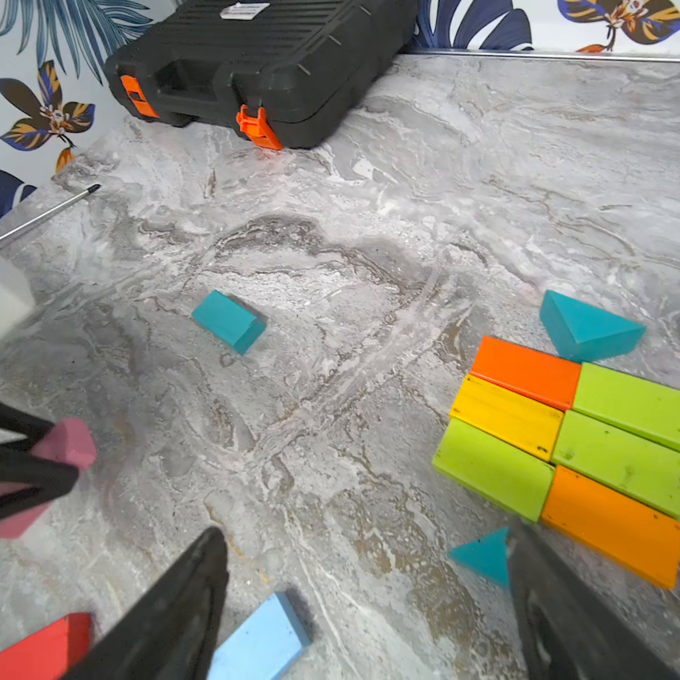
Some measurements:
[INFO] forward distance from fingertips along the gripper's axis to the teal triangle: 5.7 inches
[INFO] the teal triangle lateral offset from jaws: right 5.1 inches
